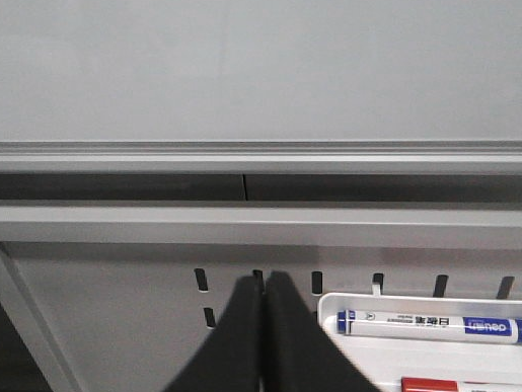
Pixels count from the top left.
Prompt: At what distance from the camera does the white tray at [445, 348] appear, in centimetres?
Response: 31.7 cm or so.

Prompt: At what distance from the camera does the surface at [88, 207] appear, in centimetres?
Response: 31.1 cm or so.

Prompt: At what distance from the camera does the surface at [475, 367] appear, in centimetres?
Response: 30.6 cm or so.

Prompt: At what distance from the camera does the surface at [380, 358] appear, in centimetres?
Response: 31.4 cm or so.

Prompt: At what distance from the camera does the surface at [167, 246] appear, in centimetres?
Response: 32.4 cm or so.

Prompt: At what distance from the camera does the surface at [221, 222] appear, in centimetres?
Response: 29.3 cm or so.

